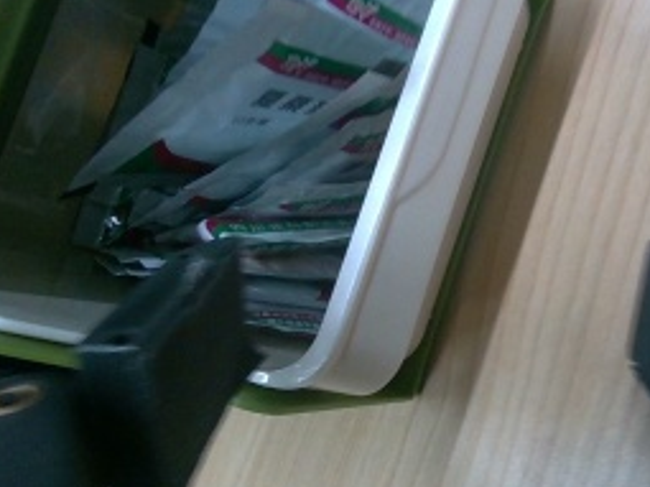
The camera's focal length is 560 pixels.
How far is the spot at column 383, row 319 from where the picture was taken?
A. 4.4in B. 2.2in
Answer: A
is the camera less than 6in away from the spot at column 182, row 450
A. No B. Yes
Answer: B
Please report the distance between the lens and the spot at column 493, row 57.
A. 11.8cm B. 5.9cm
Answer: A
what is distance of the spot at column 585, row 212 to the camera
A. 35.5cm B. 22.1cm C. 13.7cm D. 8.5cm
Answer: C
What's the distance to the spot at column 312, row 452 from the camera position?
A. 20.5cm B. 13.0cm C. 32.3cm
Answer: A
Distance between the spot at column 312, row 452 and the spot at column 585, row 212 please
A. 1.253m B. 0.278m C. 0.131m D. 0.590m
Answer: C
